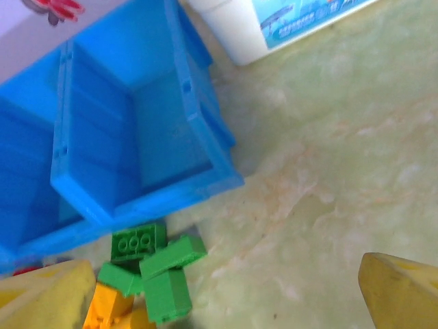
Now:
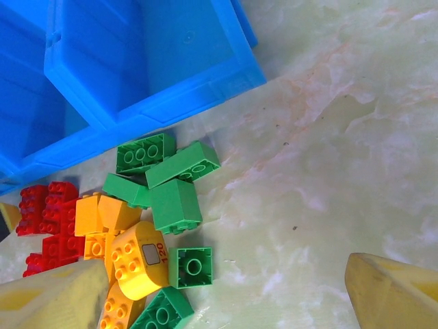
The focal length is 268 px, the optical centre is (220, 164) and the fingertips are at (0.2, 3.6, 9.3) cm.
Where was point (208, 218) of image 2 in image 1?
[197, 305]
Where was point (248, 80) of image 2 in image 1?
[228, 183]
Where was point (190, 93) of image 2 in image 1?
[179, 195]
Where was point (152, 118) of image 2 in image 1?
[146, 214]
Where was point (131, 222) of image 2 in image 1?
[124, 309]
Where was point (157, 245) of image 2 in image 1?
out of view
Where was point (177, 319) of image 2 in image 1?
out of view
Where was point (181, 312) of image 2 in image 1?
out of view
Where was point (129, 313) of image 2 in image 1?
out of view
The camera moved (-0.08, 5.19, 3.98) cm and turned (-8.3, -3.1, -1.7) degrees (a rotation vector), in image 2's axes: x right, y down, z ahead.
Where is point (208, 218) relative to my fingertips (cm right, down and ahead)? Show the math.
Match in image 1: (197, 305)
Lens distortion: small
Without the rotation = (197, 305) rotated by (8.3, 3.1, 1.7) degrees = (209, 258)
Parallax in y = 258 − 218 = 40 px
Pixels from centre = 258 − 164 = 94 px
Depth = (focal length × move down − pixels from centre × move ahead) / parallax = (268 × 5.19 − 94 × 3.98) / 40 = (1390.92 − 374.12) / 40 = 1016.8 / 40 = 25.4 cm
Right of the camera = (x − centre x) × depth / focal length = (208 − 220) × 25.4 / 268 = -1.1 cm
Down from the camera = (y − centre y) × depth / focal length = (218 − 164) × 25.4 / 268 = 5.1 cm
From the fingertips = (right, down, depth) − fingertips = (-1.1, 5.1, 25.4) − (0.2, 3.6, 9.3) = (-1.3, 1.5, 16.1) cm
Would closing now pinch that exact spot? no
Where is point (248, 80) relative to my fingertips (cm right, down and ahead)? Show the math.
Match in image 1: (228, 183)
Lens distortion: small
Without the rotation = (228, 183) rotated by (8.3, 3.1, 1.7) degrees = (243, 145)
Parallax in y = 145 − 80 = 65 px
Pixels from centre = 145 − 164 = -19 px
Depth = (focal length × move down − pixels from centre × move ahead) / parallax = (268 × 5.19 − (-19) × 3.98) / 65 = (1390.92 − (-75.62)) / 65 = 1466.54 / 65 = 22.6 cm
Right of the camera = (x − centre x) × depth / focal length = (248 − 220) × 22.6 / 268 = 2.4 cm
Down from the camera = (y − centre y) × depth / focal length = (80 − 164) × 22.6 / 268 = -7.1 cm
From the fingertips = (right, down, depth) − fingertips = (2.4, -7.1, 22.6) − (0.2, 3.6, 9.3) = (2.2, -10.7, 13.3) cm
Would closing now pinch that exact spot? no
